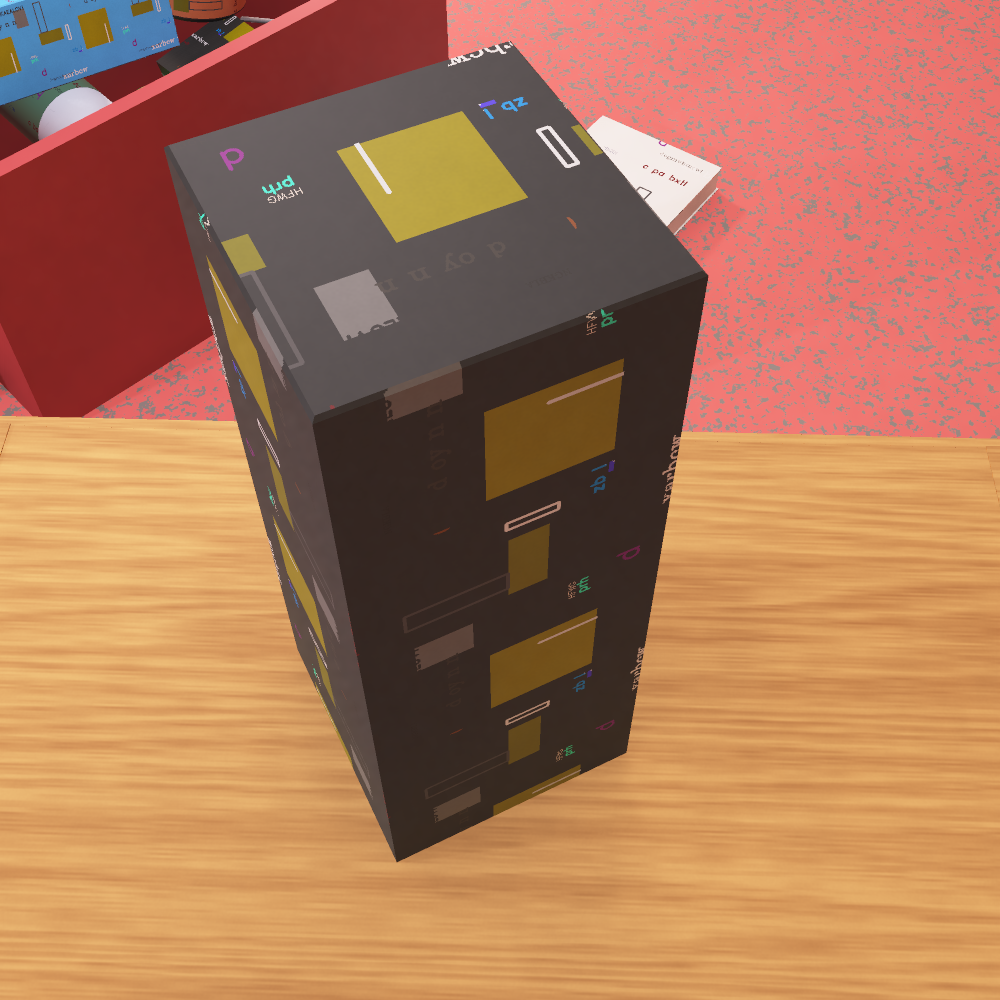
(1) Looking from the camera, how much further away is point [288, 3] than point [18, 276]? (Unit: cm) Leave out the unit.
Solution: 27.6
(2) i need the depth for the box at [451, 419]
(Unit: cm) Leave out the unit.
Solution: 21.0
(3) Find the depth of point [724, 598]. (Unit: cm) Leave out the unit.
Solution: 39.2
(4) What is the true 3D distance from the box at [451, 419] to point [830, 144]? (Unit: cm) Leave out the unit.
Solution: 102.1
(5) Identify whichever of point [189, 27] and point [832, 845] lies farther from the camera.
Solution: point [189, 27]
(6) Let me know whether point [830, 144] is farther from the camera than 200 centimetres. (Y/N)
Solution: N
(7) camera to point [594, 415] distance pls
(Unit: cm) Leave out the unit.
Solution: 22.8
